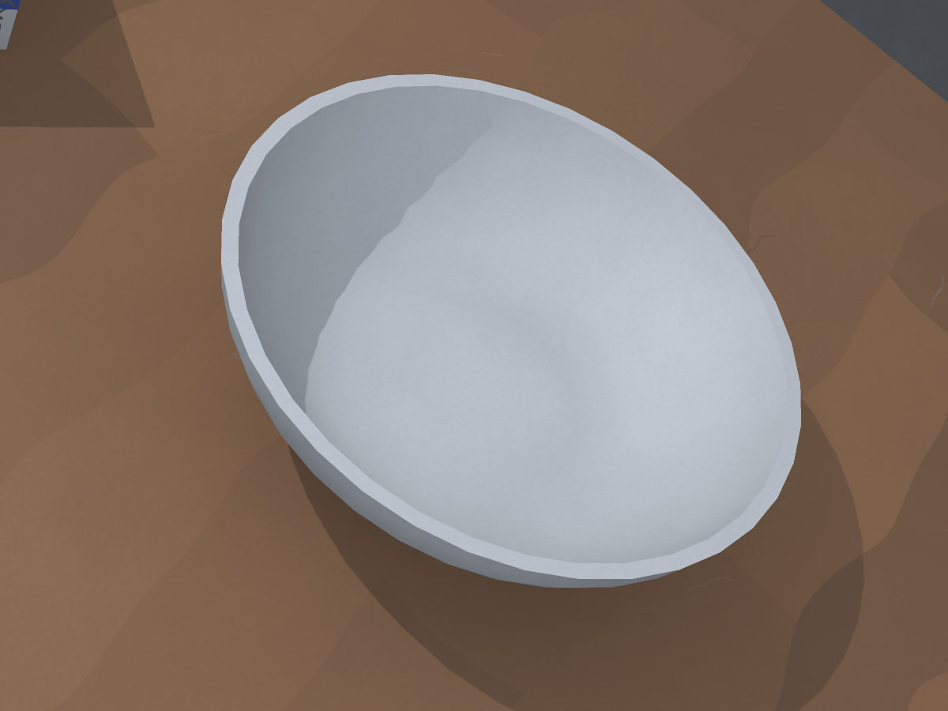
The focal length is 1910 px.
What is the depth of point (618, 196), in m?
0.38
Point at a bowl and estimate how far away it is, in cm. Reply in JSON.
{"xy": [506, 332], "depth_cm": 37.2}
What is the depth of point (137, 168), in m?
0.37
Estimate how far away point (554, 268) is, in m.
0.38
